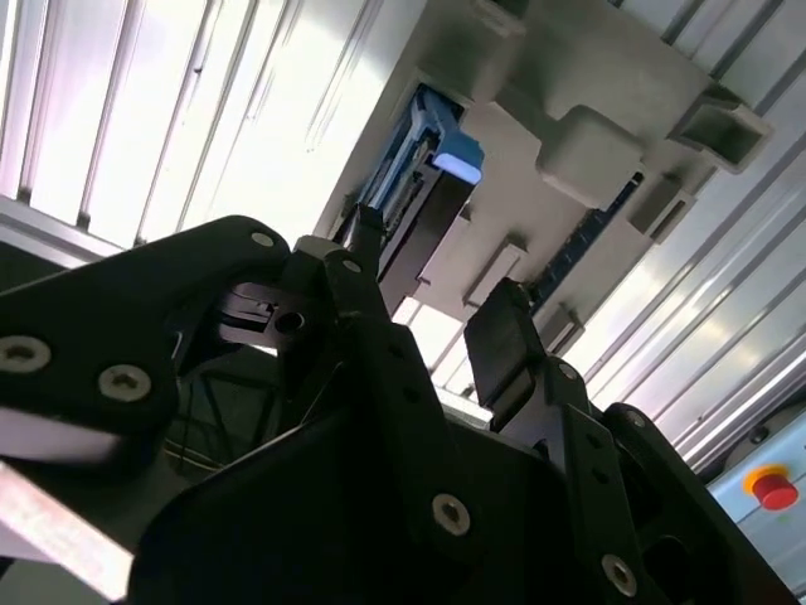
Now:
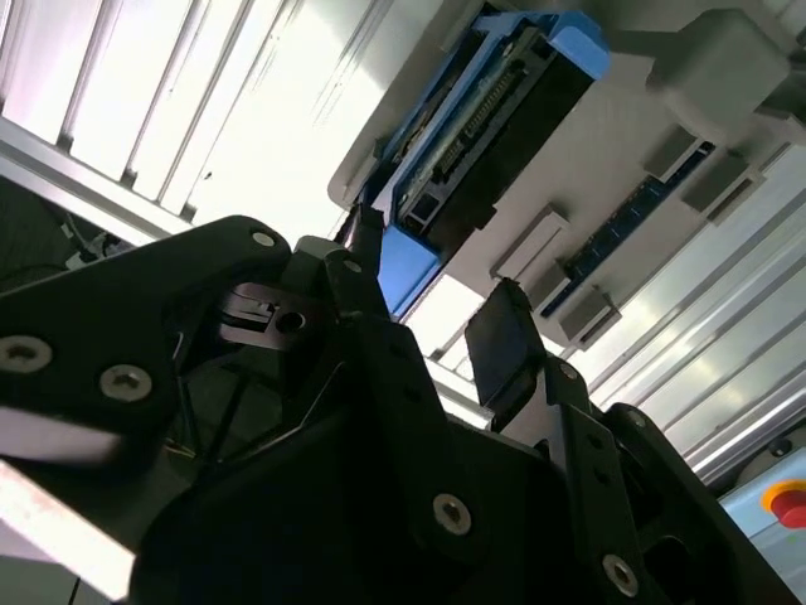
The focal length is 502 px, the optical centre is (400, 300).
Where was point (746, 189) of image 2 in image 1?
[681, 210]
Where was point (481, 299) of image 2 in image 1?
[460, 322]
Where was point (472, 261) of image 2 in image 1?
[446, 291]
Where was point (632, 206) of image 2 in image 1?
[581, 232]
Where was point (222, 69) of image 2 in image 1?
[208, 150]
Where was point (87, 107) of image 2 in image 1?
[99, 192]
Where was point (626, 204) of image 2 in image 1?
[577, 231]
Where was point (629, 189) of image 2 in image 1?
[578, 217]
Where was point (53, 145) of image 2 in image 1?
[74, 226]
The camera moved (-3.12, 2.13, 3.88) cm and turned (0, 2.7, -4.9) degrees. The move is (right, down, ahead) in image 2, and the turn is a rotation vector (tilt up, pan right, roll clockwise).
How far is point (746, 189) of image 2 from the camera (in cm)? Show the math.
In image 1: (681, 210)
Lens distortion: small
With the camera's turn undone = (681, 210) rotated by (0, -2.7, 4.9) degrees = (657, 235)
Disparity in x = 657 - 746 = -89 px
Pixels from centre = 657 - 400 = 257 px
Depth = (focal length × move right - pixels from centre × move ahead) / disparity = (502 × (-3.12) - 257 × 3.88) / (-89) = (-1566.24 - 997.16) / (-89) = -2563.4 / (-89) = 28.8 cm
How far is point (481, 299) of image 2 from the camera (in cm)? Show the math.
In image 1: (460, 322)
Lens distortion: small
With the camera's turn undone = (460, 322) rotated by (0, -2.7, 4.9) degrees = (434, 326)
Disparity in x = 434 - 481 = -47 px
Pixels from centre = 434 - 400 = 34 px
Depth = (focal length × move right - pixels from centre × move ahead) / disparity = (502 × (-3.12) - 34 × 3.88) / (-47) = (-1566.24 - 131.92) / (-47) = -1698.16 / (-47) = 36.1 cm
